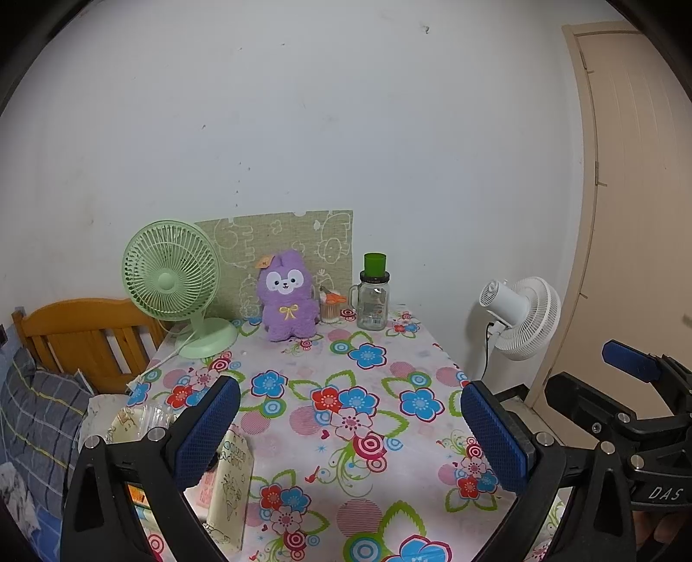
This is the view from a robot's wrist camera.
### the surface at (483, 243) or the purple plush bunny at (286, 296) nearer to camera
The purple plush bunny at (286, 296).

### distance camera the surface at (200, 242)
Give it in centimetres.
Around 44.1 centimetres.

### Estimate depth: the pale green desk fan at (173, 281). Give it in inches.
Around 16.7 inches.

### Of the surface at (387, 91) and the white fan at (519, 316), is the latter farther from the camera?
Yes.

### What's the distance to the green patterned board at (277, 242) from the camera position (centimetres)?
Around 67.3 centimetres.

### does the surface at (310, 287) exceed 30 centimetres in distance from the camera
Yes.

